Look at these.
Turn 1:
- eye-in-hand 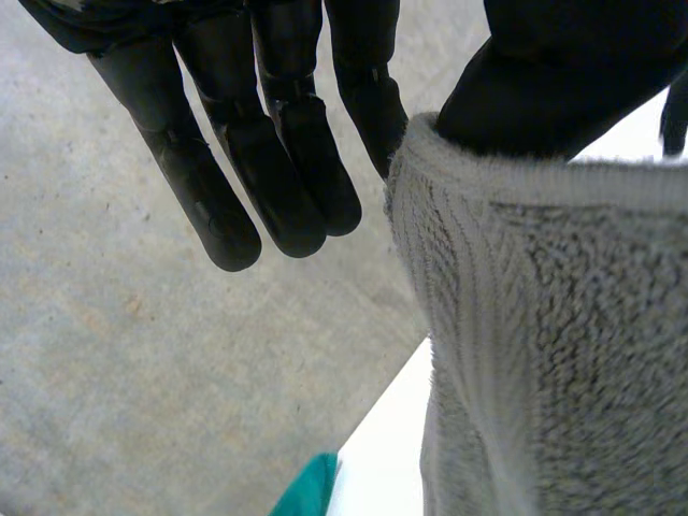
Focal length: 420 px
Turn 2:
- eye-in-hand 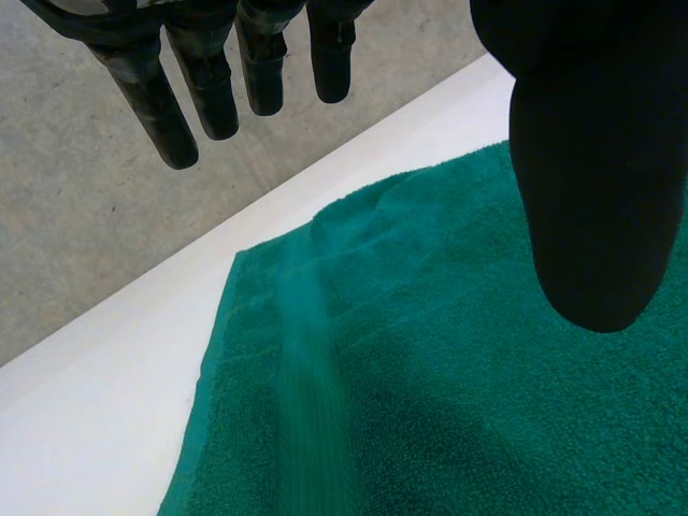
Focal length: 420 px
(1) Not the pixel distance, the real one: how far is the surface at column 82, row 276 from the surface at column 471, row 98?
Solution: 61.4 cm
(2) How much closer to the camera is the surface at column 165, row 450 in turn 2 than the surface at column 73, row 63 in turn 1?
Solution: 39.4 cm
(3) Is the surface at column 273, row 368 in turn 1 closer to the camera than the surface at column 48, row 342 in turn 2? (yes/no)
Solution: no
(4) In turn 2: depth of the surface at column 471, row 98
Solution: 62.1 cm
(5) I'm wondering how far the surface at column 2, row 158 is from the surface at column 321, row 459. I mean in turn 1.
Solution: 65.7 cm
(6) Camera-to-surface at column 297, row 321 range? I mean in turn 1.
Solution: 71.4 cm
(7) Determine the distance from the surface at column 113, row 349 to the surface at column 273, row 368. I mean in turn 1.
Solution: 24.6 cm
